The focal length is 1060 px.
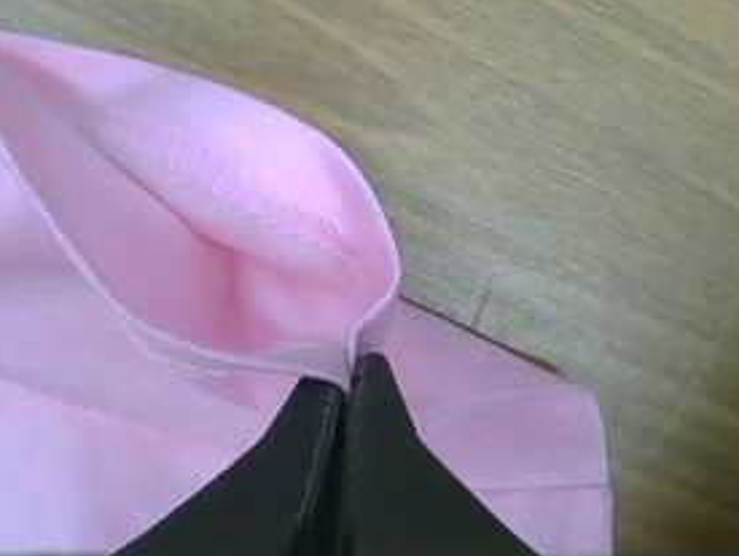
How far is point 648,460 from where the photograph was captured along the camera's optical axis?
0.216 m

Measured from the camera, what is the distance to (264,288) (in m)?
0.193

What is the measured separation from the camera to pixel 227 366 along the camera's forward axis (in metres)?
0.189

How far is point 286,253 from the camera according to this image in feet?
0.621

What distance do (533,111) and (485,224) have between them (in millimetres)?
24

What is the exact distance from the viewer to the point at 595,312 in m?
0.212

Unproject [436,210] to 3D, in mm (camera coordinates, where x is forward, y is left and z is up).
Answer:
(207, -13, 13)

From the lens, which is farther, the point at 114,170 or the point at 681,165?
the point at 681,165

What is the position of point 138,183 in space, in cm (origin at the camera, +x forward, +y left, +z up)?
(18.7, 4.1, 1.7)

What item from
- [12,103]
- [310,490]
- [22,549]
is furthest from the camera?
[22,549]

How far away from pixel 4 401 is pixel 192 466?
0.037m

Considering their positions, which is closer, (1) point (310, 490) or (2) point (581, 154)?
(1) point (310, 490)

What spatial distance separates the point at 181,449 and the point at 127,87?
0.069m

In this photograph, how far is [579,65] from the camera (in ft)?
0.678

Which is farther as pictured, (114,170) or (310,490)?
(114,170)

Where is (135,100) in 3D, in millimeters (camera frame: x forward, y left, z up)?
(185, 41, 31)

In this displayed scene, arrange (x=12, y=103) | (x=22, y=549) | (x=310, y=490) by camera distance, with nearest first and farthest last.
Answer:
(x=310, y=490) < (x=12, y=103) < (x=22, y=549)

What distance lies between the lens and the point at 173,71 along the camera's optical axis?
186mm

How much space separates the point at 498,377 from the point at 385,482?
0.114 meters

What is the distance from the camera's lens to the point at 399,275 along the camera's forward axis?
19.1cm

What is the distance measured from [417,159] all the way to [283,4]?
0.129ft

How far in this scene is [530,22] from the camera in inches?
8.06

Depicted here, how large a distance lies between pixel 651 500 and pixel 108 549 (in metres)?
0.109
